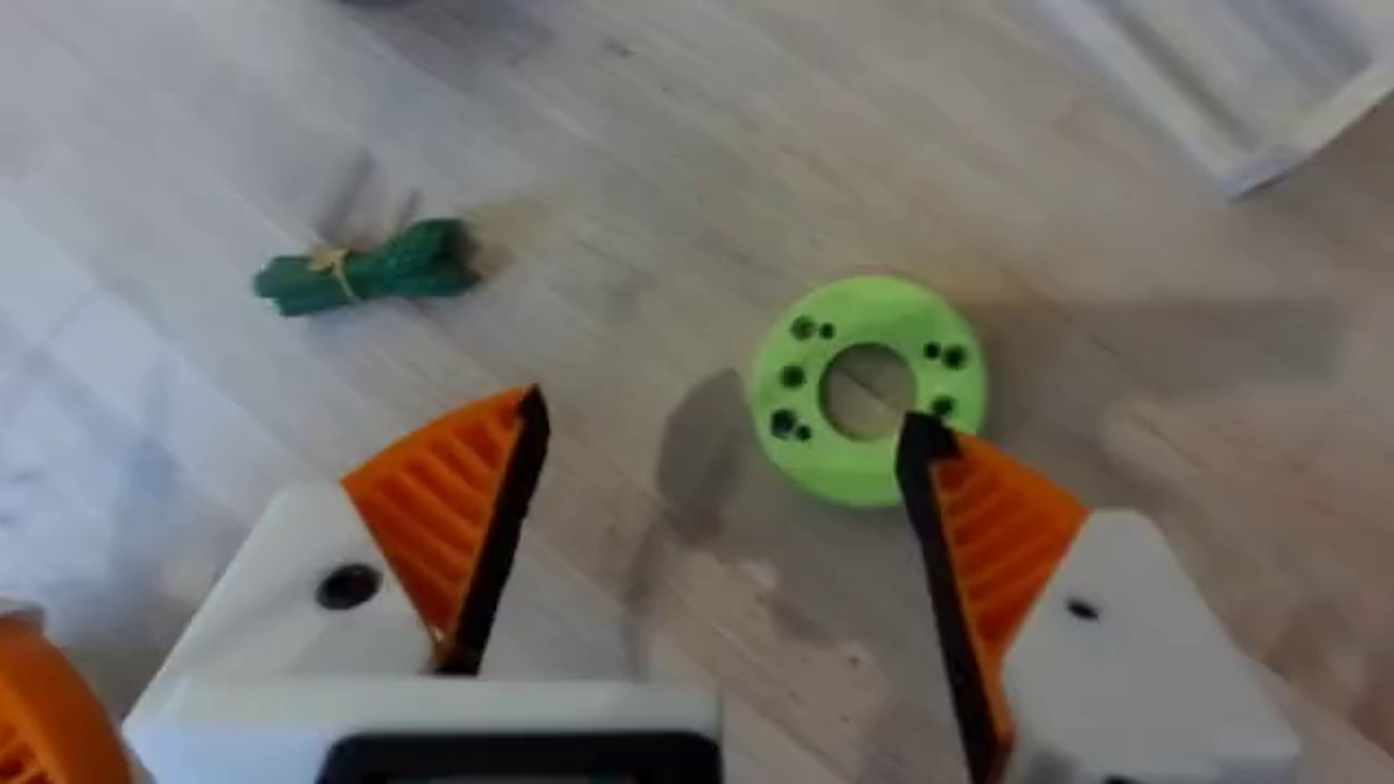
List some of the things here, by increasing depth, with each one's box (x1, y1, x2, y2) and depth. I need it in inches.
- white tray: [1032, 0, 1394, 196], 10.5 in
- green plastic ring: [749, 277, 987, 507], 11.7 in
- dark green bundle: [253, 218, 479, 316], 13.3 in

